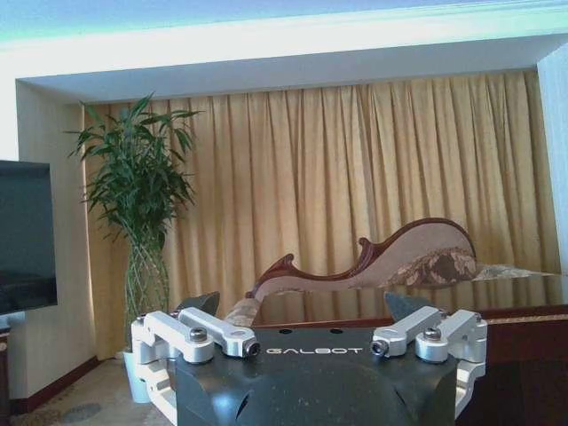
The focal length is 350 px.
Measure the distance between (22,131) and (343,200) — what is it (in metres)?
2.521

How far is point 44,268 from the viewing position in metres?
2.256

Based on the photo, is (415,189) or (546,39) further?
(415,189)

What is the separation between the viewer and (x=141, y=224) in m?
2.447

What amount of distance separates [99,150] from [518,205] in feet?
11.439

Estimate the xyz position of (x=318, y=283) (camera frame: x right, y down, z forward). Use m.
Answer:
(0.235, 0.478, 2.534)

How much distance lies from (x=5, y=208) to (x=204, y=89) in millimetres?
1643

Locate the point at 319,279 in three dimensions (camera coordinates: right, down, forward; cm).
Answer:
(24.6, 45.3, 257.5)

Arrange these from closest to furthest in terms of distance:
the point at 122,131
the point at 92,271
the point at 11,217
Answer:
1. the point at 11,217
2. the point at 122,131
3. the point at 92,271

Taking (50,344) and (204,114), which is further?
(204,114)

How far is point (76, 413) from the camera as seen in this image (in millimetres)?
2251

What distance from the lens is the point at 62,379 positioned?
265.0 cm

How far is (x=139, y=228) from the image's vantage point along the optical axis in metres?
2.446

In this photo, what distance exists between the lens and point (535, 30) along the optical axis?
7.791ft

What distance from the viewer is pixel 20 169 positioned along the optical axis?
219.7cm

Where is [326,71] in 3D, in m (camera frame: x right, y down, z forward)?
(0.317, -1.142, 2.728)

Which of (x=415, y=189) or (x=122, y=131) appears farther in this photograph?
(x=415, y=189)

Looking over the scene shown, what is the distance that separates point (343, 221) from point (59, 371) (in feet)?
8.394

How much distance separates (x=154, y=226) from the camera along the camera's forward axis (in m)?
2.489

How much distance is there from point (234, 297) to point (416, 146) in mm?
2148

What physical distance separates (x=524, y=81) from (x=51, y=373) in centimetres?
465.4

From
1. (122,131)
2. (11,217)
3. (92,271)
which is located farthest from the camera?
(92,271)

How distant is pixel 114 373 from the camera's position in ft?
9.391
